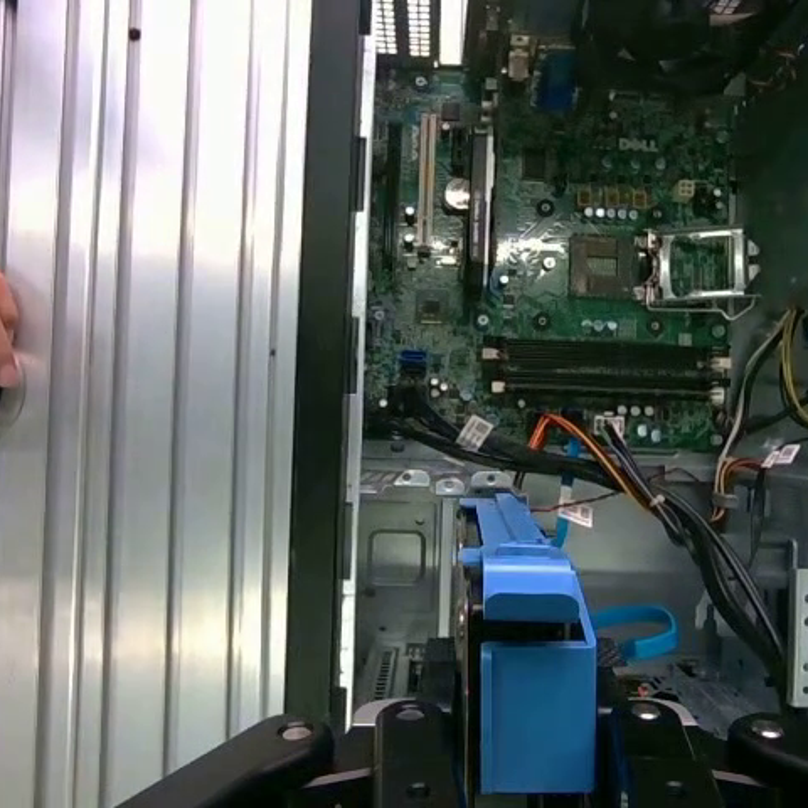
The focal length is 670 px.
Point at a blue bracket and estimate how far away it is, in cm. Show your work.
Position in the image: (537, 685)
Endpoints: (480, 648), (594, 638)
Size in the image = sqrt((594 - 480)^2 + (648 - 638)^2) = 114 px
True size ≈ 2.1 cm
Distance from the camera = focal length * true size / size in the image = 670 * 2.1 / 114 = 12.3 cm
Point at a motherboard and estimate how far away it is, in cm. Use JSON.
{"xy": [561, 260], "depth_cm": 43.7}
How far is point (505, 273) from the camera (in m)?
0.434
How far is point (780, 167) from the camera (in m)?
0.396
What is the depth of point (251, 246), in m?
0.445
